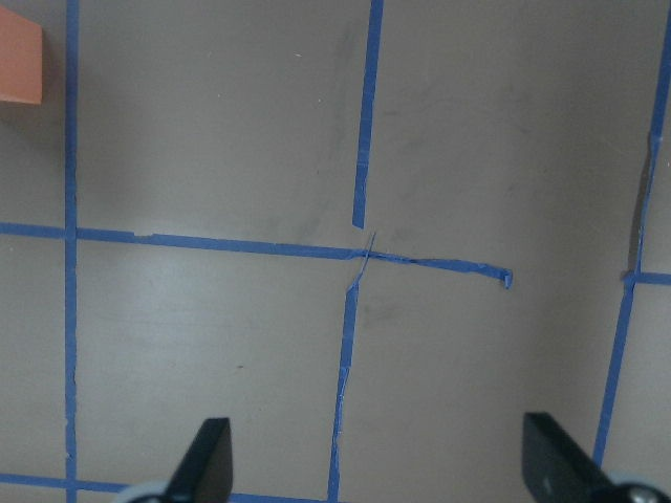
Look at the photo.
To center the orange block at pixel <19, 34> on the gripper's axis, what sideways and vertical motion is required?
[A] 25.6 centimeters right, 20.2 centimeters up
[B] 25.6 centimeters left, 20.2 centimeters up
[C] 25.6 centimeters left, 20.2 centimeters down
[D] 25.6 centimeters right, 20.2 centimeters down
B
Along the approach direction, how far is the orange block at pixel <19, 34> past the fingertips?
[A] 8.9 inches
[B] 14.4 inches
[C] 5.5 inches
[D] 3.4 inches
A
